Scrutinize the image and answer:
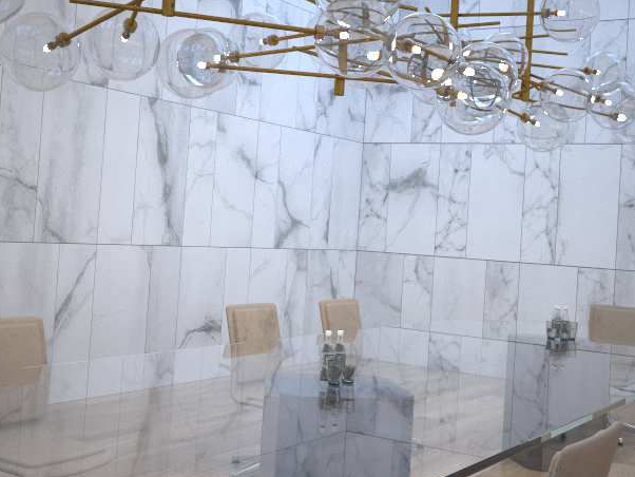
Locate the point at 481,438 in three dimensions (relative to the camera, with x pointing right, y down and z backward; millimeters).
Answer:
(534, 650, -3056)

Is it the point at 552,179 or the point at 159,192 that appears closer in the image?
the point at 159,192

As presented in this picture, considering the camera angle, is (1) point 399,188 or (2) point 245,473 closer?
(2) point 245,473

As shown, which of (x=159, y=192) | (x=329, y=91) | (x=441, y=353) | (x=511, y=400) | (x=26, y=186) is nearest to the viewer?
(x=511, y=400)

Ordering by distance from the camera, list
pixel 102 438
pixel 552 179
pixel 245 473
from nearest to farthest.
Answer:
1. pixel 245 473
2. pixel 102 438
3. pixel 552 179

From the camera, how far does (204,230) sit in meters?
8.59

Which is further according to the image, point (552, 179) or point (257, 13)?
point (552, 179)

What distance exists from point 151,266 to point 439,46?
523cm

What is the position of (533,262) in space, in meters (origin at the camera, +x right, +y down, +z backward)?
(2.24, 0.25, -9.66)

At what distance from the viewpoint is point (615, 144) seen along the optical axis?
30.3ft

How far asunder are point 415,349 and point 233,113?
4223mm

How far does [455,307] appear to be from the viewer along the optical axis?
10.1m

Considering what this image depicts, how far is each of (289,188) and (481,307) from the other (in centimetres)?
242

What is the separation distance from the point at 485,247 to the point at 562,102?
212 inches

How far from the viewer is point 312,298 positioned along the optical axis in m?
10.1

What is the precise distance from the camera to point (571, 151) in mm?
9463

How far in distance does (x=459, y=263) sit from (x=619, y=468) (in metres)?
5.84

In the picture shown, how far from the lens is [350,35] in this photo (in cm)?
307

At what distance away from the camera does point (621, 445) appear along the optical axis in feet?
22.9

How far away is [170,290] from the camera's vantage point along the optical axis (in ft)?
27.1

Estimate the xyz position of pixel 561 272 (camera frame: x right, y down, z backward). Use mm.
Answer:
(2492, 349, -9492)

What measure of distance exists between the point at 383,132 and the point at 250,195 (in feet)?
7.39

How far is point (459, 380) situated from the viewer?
13.9ft
